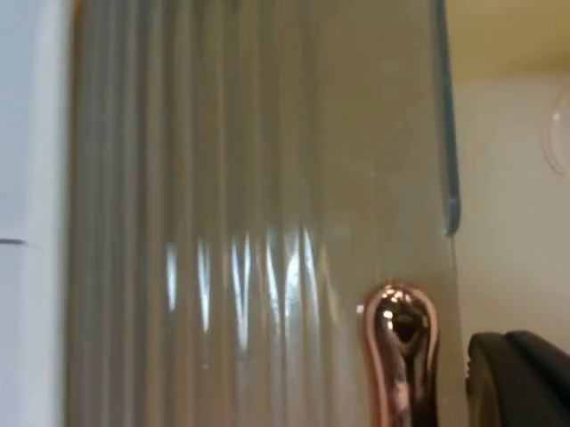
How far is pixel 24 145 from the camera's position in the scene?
37.1 cm

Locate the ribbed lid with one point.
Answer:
(259, 222)

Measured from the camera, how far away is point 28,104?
1.224ft

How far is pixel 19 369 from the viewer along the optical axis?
1.244ft

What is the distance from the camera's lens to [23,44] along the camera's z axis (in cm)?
36.9

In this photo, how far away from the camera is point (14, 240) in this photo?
368 millimetres

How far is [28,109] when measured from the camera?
1.224 ft
